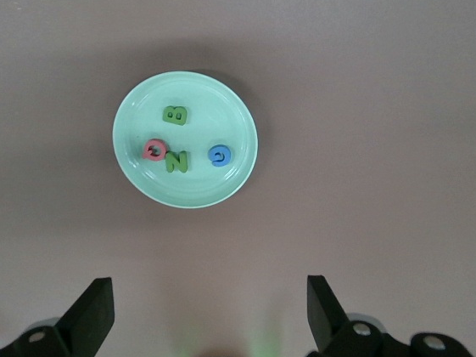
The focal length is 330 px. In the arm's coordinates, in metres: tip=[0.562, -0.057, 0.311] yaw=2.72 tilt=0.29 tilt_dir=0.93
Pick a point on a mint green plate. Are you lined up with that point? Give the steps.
Mint green plate: at (219, 120)
Spot straight below the gripper: (235, 118)
Offset right in the image ≈ -0.023 m
Offset up in the image ≈ -0.004 m
Image right, in the arm's axes = (cos(yaw), sin(yaw)) = (cos(2.72), sin(2.72)) = (-0.912, 0.409)
Image up, in the arm's axes = (-sin(yaw), cos(yaw)) = (-0.409, -0.912)
Move = offset right × image right + offset up × image up = -0.023 × (-0.912, 0.409) + (-0.004) × (-0.409, -0.912) = (0.023, -0.006) m
Goal = tip + move = (0.562, -0.057) + (0.023, -0.006) = (0.585, -0.063) m
Length of the move = √(0.023² + (-0.006)²) = 0.024 m
Lined up (within 0.02 m)? 0.024 ≥ 0.02, so no
